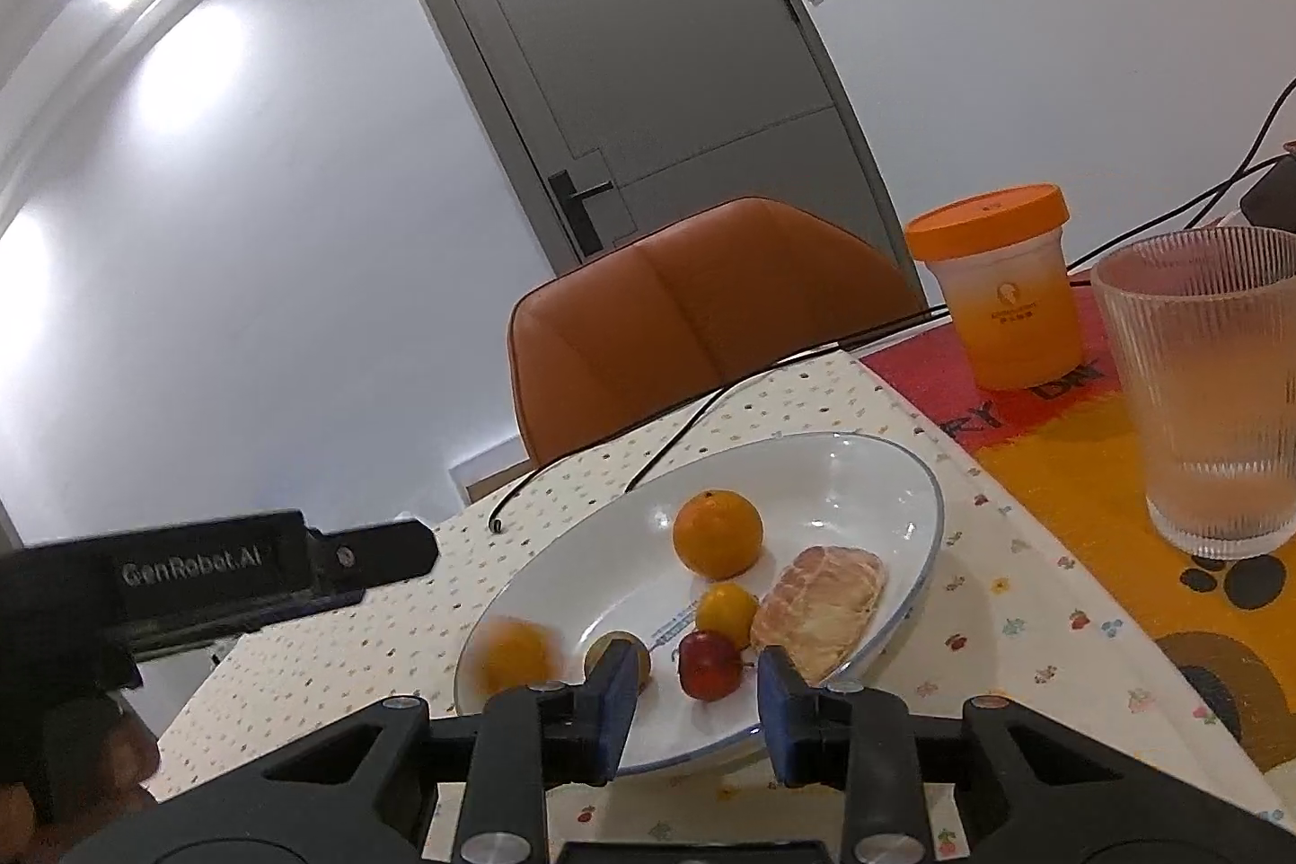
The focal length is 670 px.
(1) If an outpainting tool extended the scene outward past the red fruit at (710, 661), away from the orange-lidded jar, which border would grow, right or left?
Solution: left
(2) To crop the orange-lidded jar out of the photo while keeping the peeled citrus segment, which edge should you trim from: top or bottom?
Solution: top
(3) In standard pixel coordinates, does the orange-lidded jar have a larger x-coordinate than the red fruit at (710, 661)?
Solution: yes
